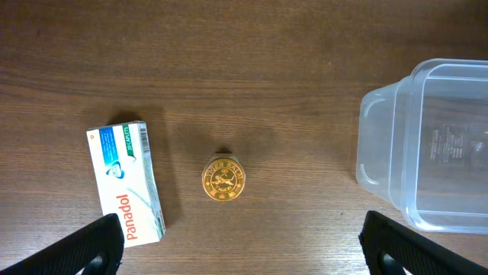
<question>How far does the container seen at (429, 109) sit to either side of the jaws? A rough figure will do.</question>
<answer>For the container seen at (429, 109): 22 centimetres to the right.</answer>
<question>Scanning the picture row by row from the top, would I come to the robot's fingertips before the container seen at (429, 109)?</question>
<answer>No.</answer>
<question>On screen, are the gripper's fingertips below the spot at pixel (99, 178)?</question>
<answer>Yes.</answer>
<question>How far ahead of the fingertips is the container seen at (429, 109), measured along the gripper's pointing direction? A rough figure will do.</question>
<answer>Still 21 centimetres.</answer>
